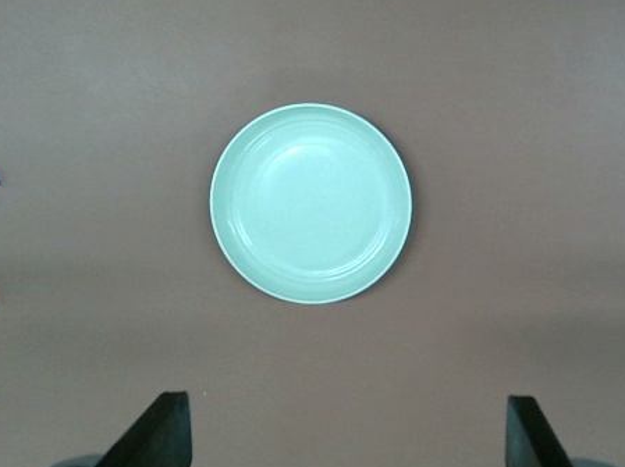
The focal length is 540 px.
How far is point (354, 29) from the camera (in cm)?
53.0
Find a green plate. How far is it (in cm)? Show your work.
Pixel: (312, 203)
Endpoints: (209, 203), (412, 203)
Apparent size = 412 - 209 = 203 px
Physical size ≈ 20.0 cm
Distance = focal length · physical size / apparent size = 540 · 20.0 / 203 = 53.2 cm
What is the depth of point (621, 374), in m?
0.567
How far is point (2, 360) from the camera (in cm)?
58.1
